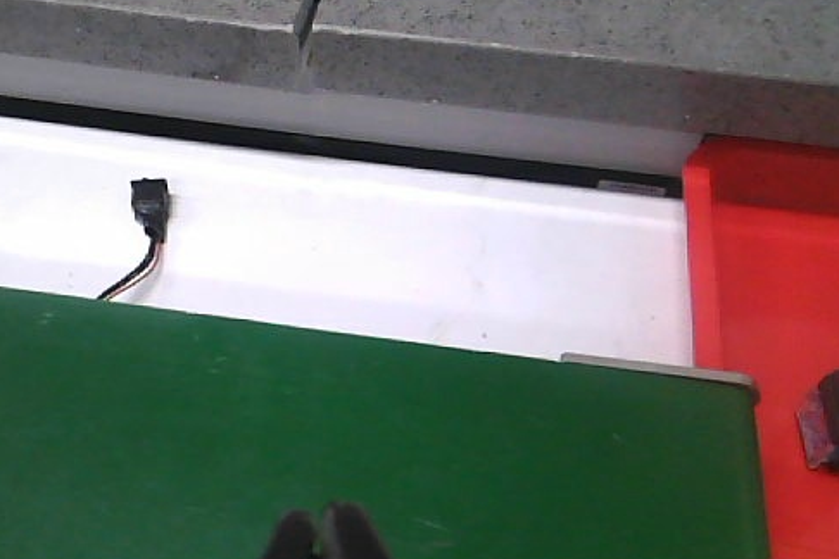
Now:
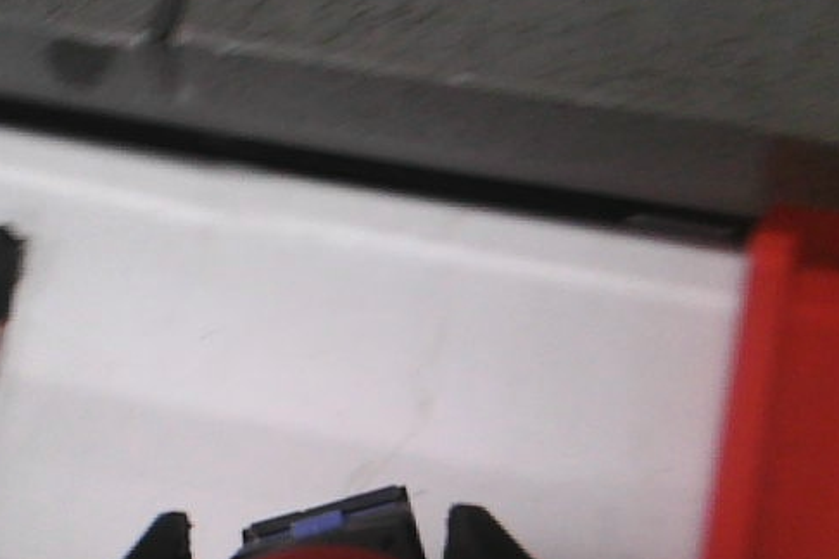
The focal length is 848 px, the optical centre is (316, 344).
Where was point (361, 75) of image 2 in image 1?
[431, 47]
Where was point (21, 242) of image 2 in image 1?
[165, 202]
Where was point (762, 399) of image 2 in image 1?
[701, 251]
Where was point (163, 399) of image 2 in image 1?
[277, 291]
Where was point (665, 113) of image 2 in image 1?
[620, 59]
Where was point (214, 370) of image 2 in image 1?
[314, 273]
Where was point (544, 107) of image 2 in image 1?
[546, 63]
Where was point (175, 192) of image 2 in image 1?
[276, 172]
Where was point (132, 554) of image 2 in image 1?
on the gripper
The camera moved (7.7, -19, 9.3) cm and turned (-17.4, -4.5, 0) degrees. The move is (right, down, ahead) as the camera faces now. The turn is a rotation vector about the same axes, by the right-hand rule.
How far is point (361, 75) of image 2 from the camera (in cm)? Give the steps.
Match in image 1: (431, 47)
Lens distortion: small
Corrected for the turn = (431, 47) rotated by (17.4, 4.5, 0) degrees = (527, -296)
Disparity in y = -296 - 75 = -371 px
Pixels from centre = -296 - 344 = -640 px
Depth = (focal length * move down - pixels from centre * move ahead) / disparity = (848 * (-19) - (-640) * 9.3) / (-371) = (-16112 - (-5952)) / (-371) = -10160 / (-371) = 27.4 cm
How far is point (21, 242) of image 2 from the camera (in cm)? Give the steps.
Match in image 1: (165, 202)
Lens distortion: small
Corrected for the turn = (165, 202) rotated by (17.4, 4.5, 0) degrees = (221, -83)
Disparity in y = -83 - 242 = -325 px
Pixels from centre = -83 - 344 = -427 px
Depth = (focal length * move down - pixels from centre * move ahead) / disparity = (848 * (-19) - (-427) * 9.3) / (-325) = (-16112 - (-3971.1)) / (-325) = -12140.9 / (-325) = 37.4 cm
